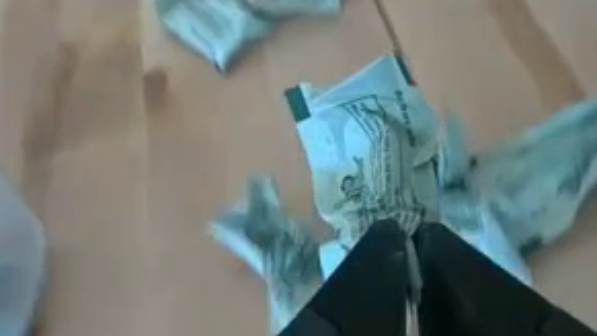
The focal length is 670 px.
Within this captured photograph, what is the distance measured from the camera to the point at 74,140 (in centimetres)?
22.6

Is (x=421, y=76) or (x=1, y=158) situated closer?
(x=421, y=76)

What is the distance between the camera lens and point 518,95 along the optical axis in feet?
0.620

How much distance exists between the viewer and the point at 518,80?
0.192 meters

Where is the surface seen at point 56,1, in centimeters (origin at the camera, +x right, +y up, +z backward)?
(-9.9, 6.9, -27.8)

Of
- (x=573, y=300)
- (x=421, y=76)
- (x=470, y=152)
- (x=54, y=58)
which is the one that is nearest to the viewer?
(x=573, y=300)

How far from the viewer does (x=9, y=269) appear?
188 millimetres

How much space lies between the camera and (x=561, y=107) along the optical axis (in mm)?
183

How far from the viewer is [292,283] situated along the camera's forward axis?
163 millimetres

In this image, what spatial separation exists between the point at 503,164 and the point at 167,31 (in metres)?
0.137

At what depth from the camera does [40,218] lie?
0.210 m

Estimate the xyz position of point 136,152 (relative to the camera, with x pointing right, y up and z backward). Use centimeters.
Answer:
(-5.1, 0.5, -21.6)

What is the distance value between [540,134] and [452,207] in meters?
0.035

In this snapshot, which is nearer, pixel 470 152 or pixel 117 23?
pixel 470 152

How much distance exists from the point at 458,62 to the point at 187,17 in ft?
0.321

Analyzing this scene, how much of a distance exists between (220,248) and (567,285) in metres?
0.090

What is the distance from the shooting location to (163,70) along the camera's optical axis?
0.235 m

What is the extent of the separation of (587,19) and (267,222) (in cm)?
11.8

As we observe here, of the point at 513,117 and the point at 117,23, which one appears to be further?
the point at 117,23

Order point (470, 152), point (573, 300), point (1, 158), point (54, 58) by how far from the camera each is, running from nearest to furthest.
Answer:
point (573, 300)
point (470, 152)
point (1, 158)
point (54, 58)

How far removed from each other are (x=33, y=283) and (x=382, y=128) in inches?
4.52

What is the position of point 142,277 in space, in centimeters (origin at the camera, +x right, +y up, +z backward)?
(-4.2, -3.0, -18.6)

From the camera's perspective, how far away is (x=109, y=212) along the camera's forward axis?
0.668 ft
